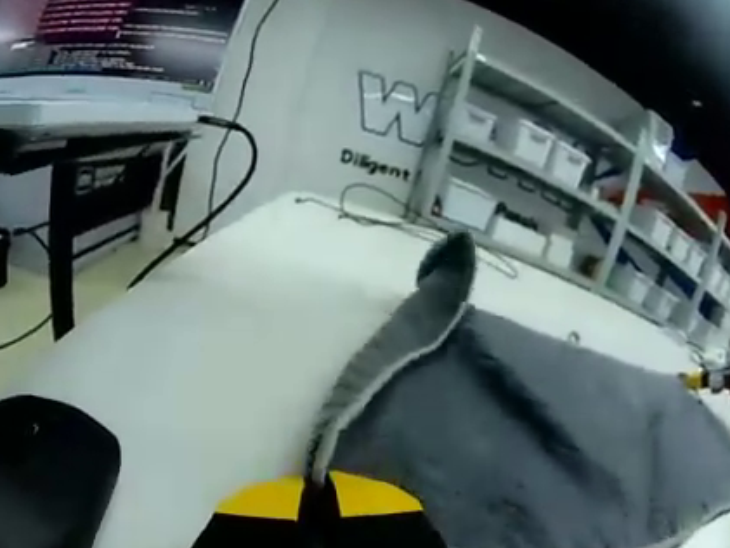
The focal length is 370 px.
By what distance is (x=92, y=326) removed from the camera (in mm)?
169

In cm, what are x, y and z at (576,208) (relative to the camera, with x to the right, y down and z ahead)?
(190.6, -61.4, 284.8)

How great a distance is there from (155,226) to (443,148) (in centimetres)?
206.7

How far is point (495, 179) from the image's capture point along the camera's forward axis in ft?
9.18

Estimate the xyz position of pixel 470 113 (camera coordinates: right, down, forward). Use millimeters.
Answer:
(722, -1062, 2191)

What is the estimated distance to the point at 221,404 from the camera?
155 millimetres

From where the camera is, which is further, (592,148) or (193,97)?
(592,148)

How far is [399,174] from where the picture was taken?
2.77 metres

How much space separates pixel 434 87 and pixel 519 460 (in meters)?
2.92

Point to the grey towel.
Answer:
(552,437)

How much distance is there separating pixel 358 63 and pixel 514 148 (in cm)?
133.1

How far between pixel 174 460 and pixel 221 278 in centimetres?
20.2

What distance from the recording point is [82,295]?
1.50 metres

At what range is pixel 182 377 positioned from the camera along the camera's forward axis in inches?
6.43

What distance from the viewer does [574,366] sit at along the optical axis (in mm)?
338

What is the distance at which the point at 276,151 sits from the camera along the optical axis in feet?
8.28

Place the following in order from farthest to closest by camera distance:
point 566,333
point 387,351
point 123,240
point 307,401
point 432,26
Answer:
point 432,26
point 123,240
point 566,333
point 387,351
point 307,401

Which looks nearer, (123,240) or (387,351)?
(387,351)
